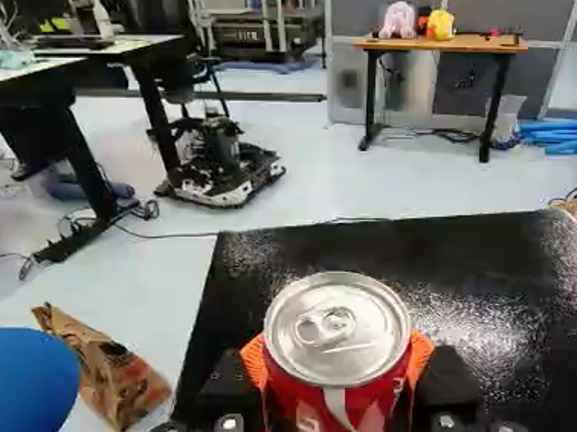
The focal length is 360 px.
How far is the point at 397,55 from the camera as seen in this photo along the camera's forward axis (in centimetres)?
288.4

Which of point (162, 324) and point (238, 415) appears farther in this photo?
point (162, 324)

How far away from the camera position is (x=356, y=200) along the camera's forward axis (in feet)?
7.147

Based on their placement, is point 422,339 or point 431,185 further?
point 431,185

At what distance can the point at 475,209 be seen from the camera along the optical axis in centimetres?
199.2

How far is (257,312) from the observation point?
35.0 centimetres

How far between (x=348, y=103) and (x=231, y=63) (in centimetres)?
289.7

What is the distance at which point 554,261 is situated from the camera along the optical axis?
37.1 centimetres

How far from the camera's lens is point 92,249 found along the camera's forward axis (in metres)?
1.965

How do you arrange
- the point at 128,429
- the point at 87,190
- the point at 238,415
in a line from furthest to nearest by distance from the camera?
the point at 87,190
the point at 128,429
the point at 238,415

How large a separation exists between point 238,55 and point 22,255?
4.233 meters

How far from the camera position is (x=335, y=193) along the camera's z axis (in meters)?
2.279

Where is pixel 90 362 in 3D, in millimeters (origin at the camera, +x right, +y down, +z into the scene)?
(-547, 410, 1036)

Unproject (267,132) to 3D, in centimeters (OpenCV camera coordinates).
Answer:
(-15.7, -69.3, 329.0)

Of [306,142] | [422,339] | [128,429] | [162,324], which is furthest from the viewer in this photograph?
[306,142]

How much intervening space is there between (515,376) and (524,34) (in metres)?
3.029

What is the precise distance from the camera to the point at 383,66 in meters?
2.947

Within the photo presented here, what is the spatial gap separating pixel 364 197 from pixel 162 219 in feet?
3.803

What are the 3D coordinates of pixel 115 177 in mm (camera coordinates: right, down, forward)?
(-1159, -239, 2713)

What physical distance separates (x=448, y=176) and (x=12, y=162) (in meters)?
3.242

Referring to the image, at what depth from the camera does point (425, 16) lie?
2.540 metres

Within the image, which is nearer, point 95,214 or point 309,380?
point 309,380

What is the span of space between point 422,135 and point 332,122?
811 mm
